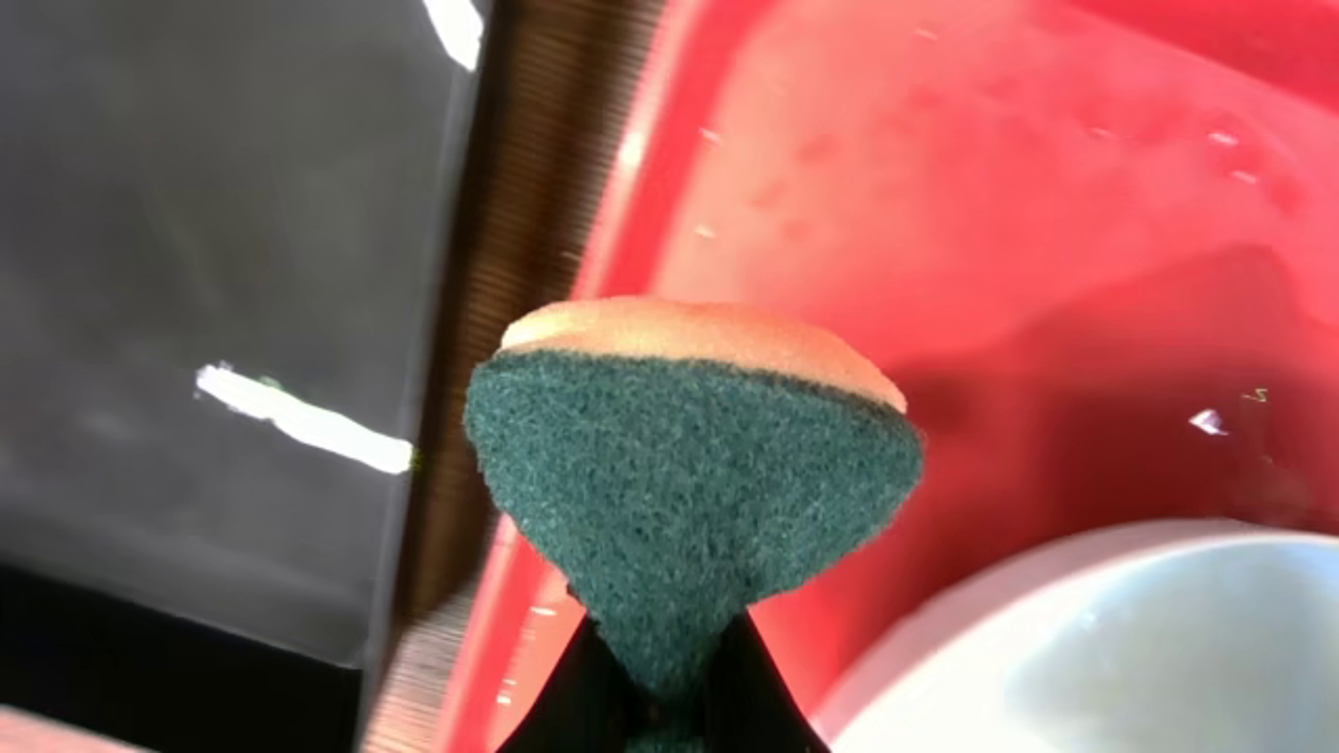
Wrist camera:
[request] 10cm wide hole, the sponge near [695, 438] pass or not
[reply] Yes.
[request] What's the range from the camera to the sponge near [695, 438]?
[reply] 7.3cm.
